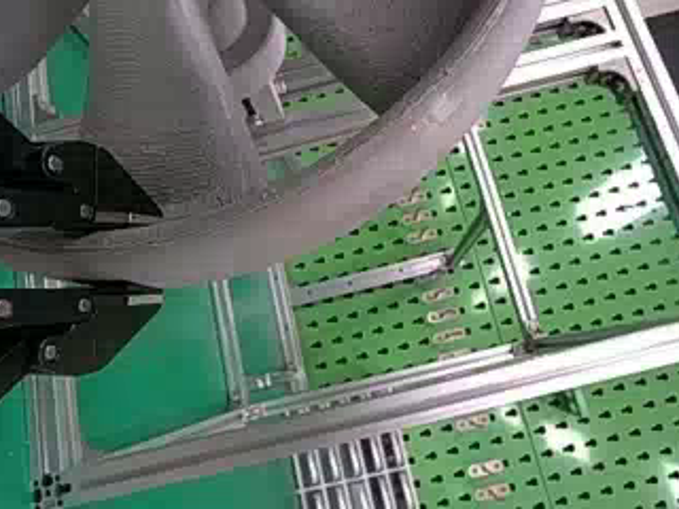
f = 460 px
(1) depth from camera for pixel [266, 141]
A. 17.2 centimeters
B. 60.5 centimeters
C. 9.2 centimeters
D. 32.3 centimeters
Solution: D.
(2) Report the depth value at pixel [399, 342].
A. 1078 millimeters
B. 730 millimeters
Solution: A.
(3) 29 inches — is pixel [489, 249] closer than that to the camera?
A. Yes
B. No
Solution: B.
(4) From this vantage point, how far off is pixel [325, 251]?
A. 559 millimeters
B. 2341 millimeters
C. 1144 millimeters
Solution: C.
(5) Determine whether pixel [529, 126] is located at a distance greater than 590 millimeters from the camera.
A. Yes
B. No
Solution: A.
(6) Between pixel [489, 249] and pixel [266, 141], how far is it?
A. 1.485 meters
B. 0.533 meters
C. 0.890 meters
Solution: C.
